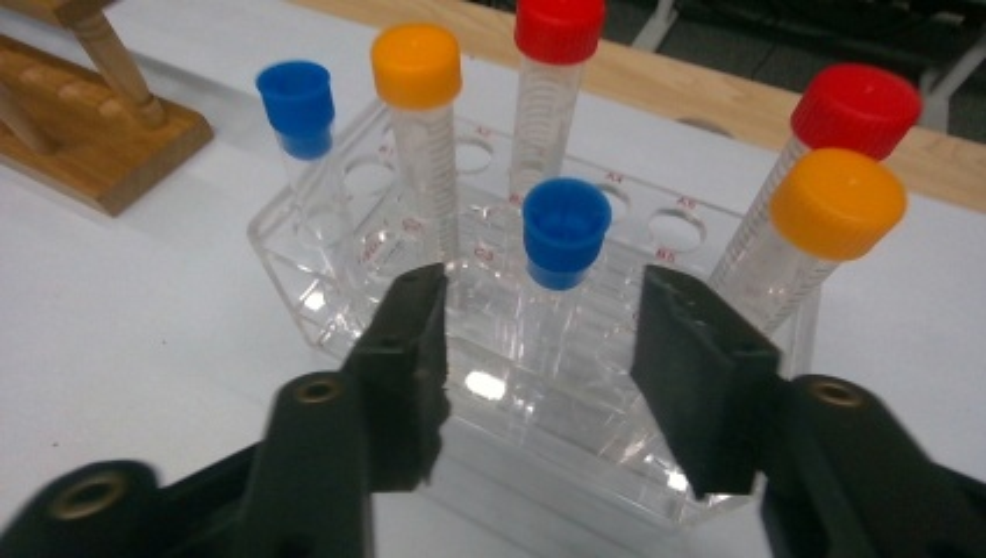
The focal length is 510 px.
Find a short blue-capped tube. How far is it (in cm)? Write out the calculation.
Position in the image: (566, 233)
Edges: (566, 177), (566, 289)
Size in the image = 289 - 177 = 112 px
Actual size ≈ 2.2 cm
Distance from the camera = focal length × actual size / size in the image = 510 × 2.2 / 112 = 10.0 cm
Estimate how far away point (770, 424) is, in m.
0.071
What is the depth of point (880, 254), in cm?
24.3
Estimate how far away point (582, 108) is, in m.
0.301
